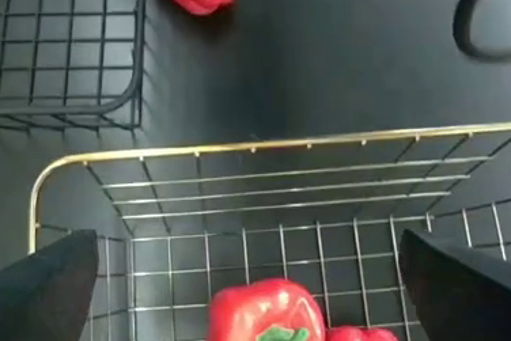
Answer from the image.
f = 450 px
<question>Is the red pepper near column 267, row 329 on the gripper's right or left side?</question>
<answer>Compared with the jaws, the red pepper near column 267, row 329 is off to the right.</answer>
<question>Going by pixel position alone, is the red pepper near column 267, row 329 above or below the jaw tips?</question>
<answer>In the photo, the red pepper near column 267, row 329 is below the jaw tips.</answer>
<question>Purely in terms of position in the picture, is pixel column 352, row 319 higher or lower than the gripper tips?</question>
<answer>Pixel column 352, row 319 is lower in the picture.</answer>
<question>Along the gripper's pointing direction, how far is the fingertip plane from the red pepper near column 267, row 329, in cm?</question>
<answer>The along-axis distance from the fingertips to the red pepper near column 267, row 329 works out to 11.1 cm.</answer>
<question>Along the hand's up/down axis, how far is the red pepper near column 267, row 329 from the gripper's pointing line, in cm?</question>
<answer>Measured in the wrist cam image, the red pepper near column 267, row 329's vertical distance from the end effector's aim line is 11.2 cm down.</answer>
